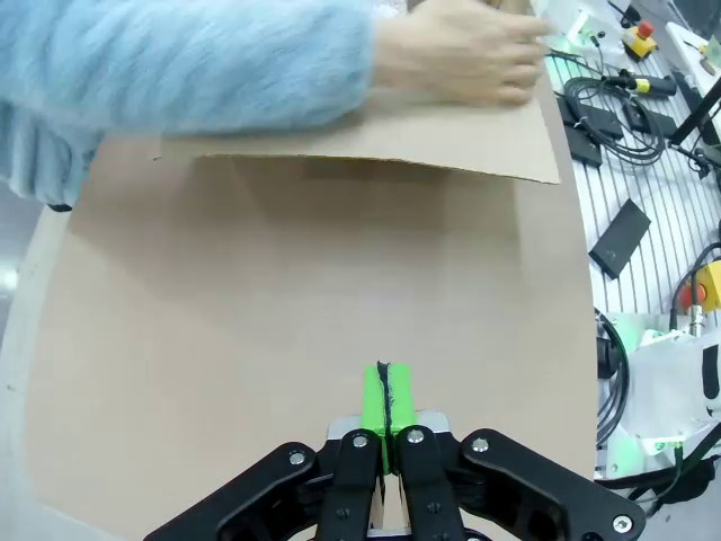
measured depth of point (551,402) = 34.3 centimetres.
closer to camera (point (171,423) vs point (473,480)) = Point (473,480).
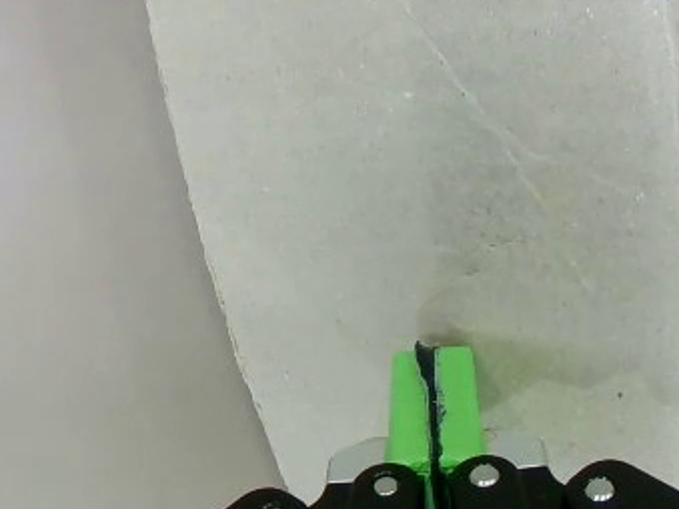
measured depth of point (219,341) = 25.1 centimetres.
closer to camera (point (659,405) vs point (151,391)) = Point (659,405).
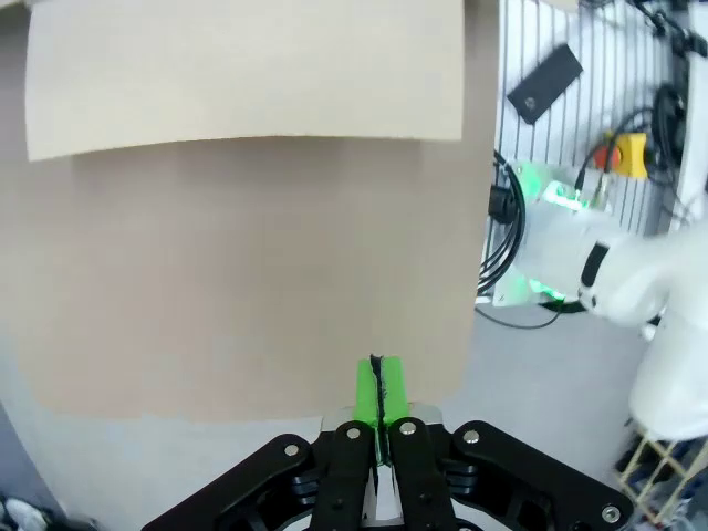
measured depth of point (456,58) = 25.9 centimetres.
closer to camera (point (239,332) vs point (446,31)) = Point (446,31).
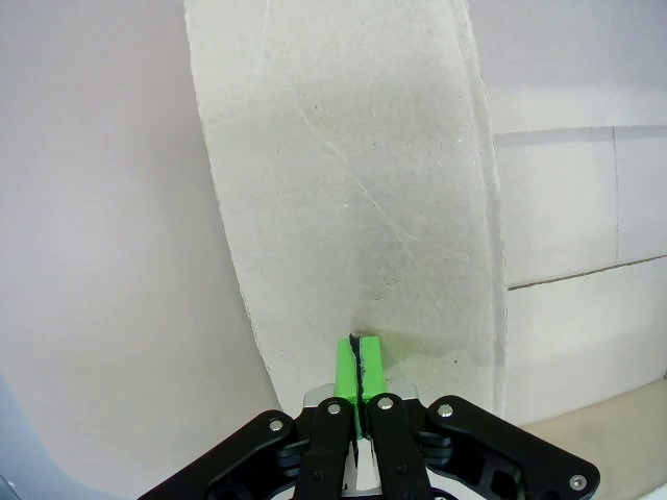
measured depth of point (586,369) = 23.3 centimetres.
closer to camera (point (93,102) vs point (267,85)) = Point (267,85).
